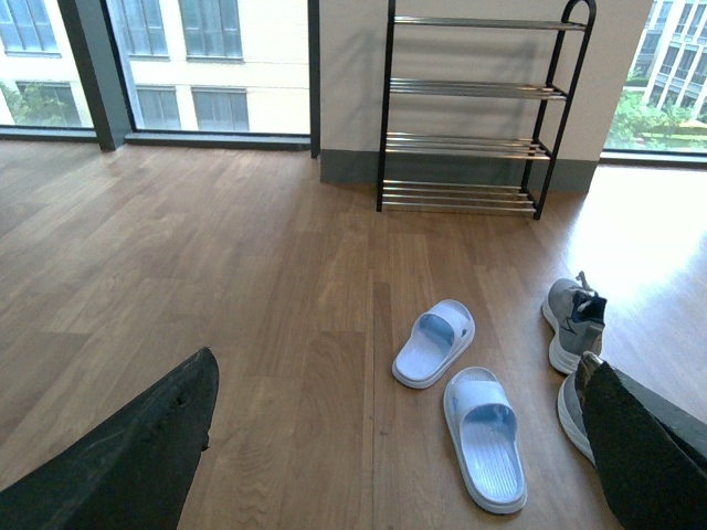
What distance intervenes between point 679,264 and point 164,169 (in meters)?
1.685

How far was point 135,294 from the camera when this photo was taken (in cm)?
97.9

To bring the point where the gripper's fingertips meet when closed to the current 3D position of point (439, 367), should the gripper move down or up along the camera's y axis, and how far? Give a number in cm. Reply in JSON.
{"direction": "down", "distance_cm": 14.5}

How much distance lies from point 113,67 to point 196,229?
1095 mm

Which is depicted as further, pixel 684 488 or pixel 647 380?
pixel 647 380

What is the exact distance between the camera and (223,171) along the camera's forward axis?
164.3 centimetres

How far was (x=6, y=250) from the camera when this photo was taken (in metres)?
1.151

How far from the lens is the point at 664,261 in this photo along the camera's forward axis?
1.108m

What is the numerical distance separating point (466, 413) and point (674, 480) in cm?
62.4

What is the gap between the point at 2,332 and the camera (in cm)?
87.4

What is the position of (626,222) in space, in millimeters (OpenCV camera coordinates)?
(815, -142, 1302)

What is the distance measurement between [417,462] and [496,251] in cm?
65.6

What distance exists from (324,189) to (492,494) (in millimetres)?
1112

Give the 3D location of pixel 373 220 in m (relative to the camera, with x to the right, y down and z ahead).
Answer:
(0.060, -0.146, 1.290)

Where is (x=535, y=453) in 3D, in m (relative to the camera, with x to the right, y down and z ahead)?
(0.273, 0.275, 0.658)

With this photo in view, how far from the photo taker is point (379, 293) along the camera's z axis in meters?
0.974

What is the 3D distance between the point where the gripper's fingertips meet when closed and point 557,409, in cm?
72.2

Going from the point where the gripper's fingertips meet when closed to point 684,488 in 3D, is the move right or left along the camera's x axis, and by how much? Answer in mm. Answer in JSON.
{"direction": "right", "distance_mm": 45}

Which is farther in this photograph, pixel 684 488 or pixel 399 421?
pixel 399 421

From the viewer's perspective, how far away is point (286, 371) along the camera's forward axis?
0.779 meters

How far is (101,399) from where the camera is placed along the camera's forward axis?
2.368 ft

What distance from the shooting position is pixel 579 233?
4.054ft

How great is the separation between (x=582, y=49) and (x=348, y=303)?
95.0cm

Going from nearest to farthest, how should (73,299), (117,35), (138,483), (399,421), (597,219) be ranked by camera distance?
(138,483)
(399,421)
(73,299)
(597,219)
(117,35)

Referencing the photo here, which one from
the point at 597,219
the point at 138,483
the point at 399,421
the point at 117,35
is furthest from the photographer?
the point at 117,35

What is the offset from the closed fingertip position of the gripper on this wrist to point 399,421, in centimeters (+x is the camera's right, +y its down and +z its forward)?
(6.4, 21.8, 59.5)

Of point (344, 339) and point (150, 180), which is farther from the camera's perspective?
point (150, 180)
